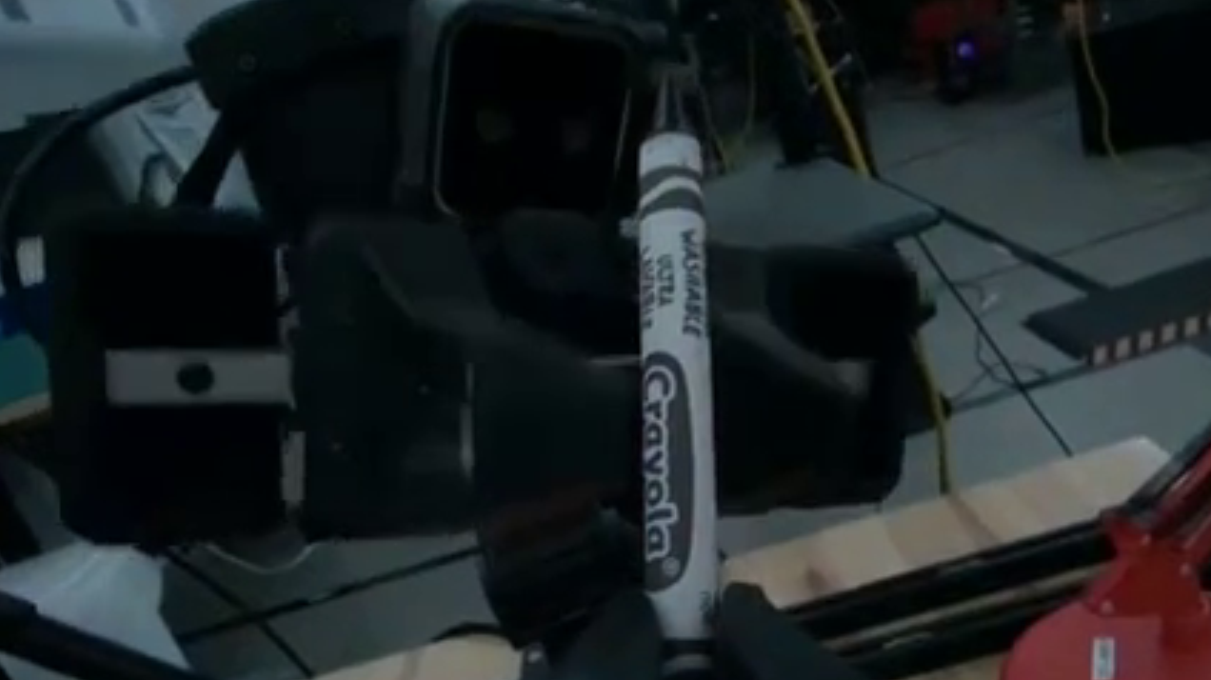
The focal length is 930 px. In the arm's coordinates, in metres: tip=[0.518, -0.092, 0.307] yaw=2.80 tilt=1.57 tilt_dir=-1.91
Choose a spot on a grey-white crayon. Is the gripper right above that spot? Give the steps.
Grey-white crayon: pixel (661, 381)
Where the gripper would land: (683, 625)
Error right in the image: about 0.005 m (measured parallel to the ground, though from here the point appears left of the landing spot)
Error up in the image: about 0.010 m
Image right, in the arm's axes = (cos(yaw), sin(yaw)) = (cos(2.80), sin(2.80)) = (-0.942, 0.335)
Image up, in the arm's axes = (-sin(yaw), cos(yaw)) = (-0.335, -0.942)
Move = error right * image right + error up * image up = 0.005 * (-0.942, 0.335) + 0.010 * (-0.335, -0.942) = (-0.008, -0.008) m
Goal = tip + move = (0.518, -0.092) + (-0.008, -0.008) = (0.510, -0.100) m
Length of the move = sqrt((-0.008)^2 + (-0.008)^2) = 0.011 m
Lined up (within 0.02 m)? 0.011 < 0.02, so yes
